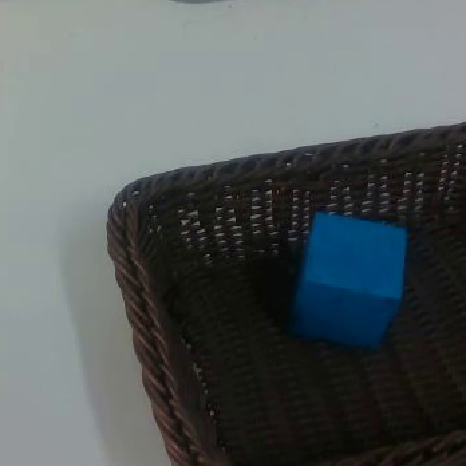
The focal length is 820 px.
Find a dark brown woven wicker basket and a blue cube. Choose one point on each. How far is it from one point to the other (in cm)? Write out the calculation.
Dark brown woven wicker basket: at (273, 419), depth ≈ 44.0 cm
Blue cube: at (351, 273), depth ≈ 42.5 cm
Offset in the image plane ≈ 8.6 cm
Depth offset = 44.0 − 42.5 = 1.5 cm
Distance = √(offset in the image plane² + depth offset²) = √(8.6² + 1.5²) = 8.7 cm
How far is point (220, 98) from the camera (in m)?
0.58
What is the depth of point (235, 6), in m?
0.63
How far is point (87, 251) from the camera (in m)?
0.51
